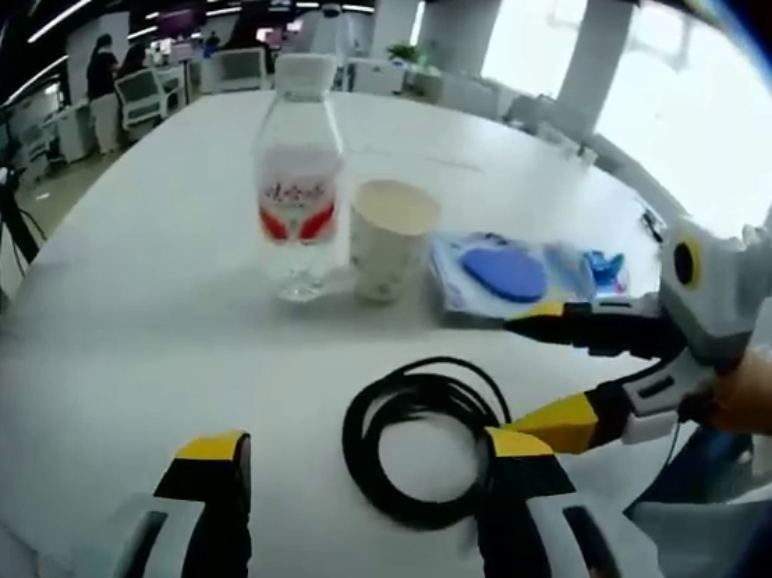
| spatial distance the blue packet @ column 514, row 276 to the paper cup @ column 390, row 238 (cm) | 17.0 |
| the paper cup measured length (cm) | 9.6 |
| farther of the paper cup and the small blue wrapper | small blue wrapper |
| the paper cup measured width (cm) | 5.1 |
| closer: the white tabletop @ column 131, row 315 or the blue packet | white tabletop |
